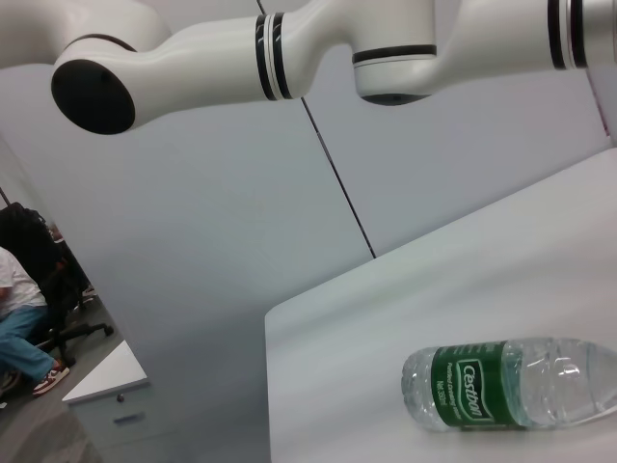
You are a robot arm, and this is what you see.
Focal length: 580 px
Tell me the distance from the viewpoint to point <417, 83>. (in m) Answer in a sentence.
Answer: The z-distance from the camera to point <417, 83> is 0.436 m.
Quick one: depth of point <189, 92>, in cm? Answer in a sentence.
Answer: Measured from the camera, point <189, 92> is 45.6 cm away.
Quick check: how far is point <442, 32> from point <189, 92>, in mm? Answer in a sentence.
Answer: In the real scene, point <442, 32> and point <189, 92> are separated by 489 mm, point to point.
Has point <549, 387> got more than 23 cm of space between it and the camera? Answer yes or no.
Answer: yes
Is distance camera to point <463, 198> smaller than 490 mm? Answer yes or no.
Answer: no
